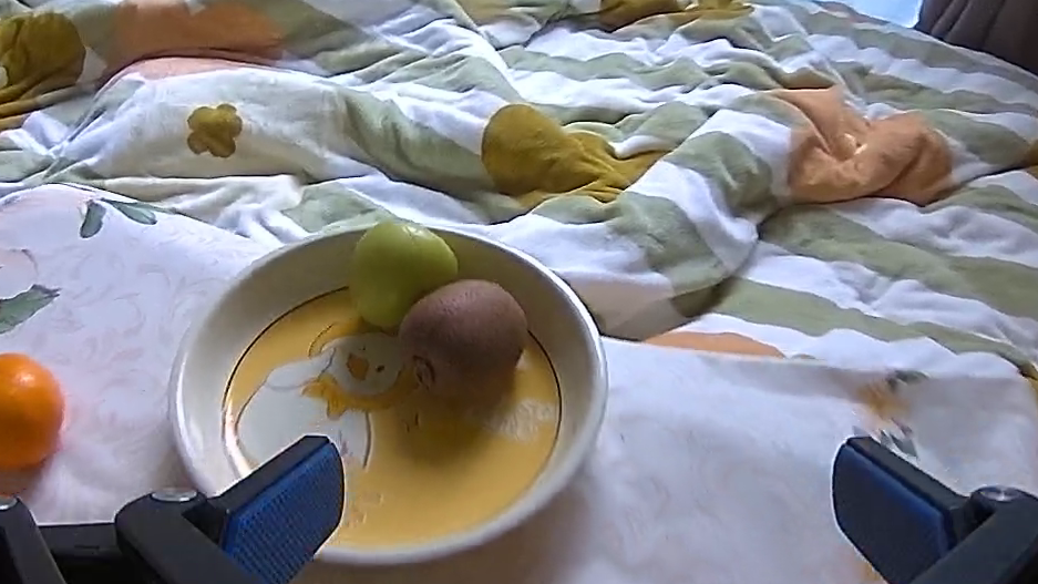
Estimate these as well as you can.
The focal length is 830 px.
Can you tell me if the bowl located at (235, 347) is right or left of the orange-coloured fruit located at (7, 402) in this shot?
Answer:
right
In relation to the orange-coloured fruit located at (7, 402), is the brown kiwi right or left in the image?
Answer:
right
Is the brown kiwi slimmer than 4 centimeters?
Answer:
no
